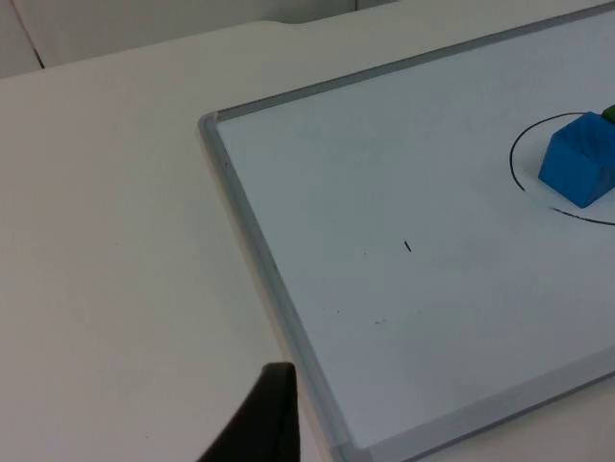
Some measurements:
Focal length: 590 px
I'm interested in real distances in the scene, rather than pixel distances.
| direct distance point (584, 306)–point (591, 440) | 10.4 cm. |
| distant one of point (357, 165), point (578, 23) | Point (578, 23). |
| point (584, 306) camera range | 44.5 cm. |
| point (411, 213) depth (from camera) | 51.3 cm. |
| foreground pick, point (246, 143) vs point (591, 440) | Point (591, 440). |
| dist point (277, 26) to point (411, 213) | 34.3 cm. |
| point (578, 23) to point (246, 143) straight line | 42.1 cm. |
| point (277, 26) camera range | 72.5 cm. |
